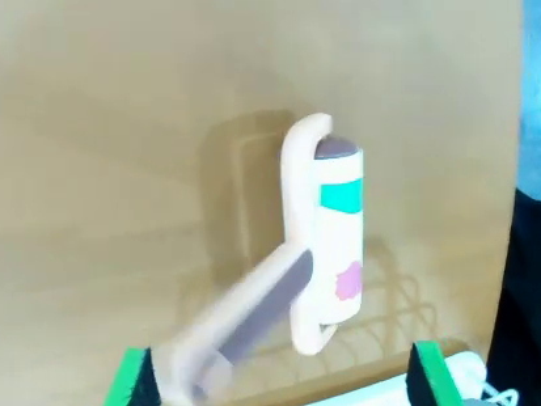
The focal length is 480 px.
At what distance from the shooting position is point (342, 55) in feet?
0.877

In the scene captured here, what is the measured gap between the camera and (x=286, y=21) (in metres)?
0.251

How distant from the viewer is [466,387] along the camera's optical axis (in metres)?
0.372

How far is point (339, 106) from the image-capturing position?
277 millimetres

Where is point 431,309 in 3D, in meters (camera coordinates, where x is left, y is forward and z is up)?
(-0.127, 0.353, -0.083)

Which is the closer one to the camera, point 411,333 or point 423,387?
point 423,387

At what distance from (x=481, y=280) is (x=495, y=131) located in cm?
12.5

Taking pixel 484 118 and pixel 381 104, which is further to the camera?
pixel 484 118

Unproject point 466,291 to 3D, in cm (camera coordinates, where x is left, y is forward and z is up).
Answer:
(-16.1, 36.1, -7.1)

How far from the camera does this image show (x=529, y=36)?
1278mm

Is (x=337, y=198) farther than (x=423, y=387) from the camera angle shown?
Yes

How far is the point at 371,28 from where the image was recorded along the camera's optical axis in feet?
0.876

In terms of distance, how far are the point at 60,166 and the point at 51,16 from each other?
80 millimetres

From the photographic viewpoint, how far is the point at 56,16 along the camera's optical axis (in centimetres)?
21.3

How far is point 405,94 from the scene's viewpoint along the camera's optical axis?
28.8 centimetres

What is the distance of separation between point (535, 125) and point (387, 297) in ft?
4.422

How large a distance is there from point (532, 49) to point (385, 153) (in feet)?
4.367
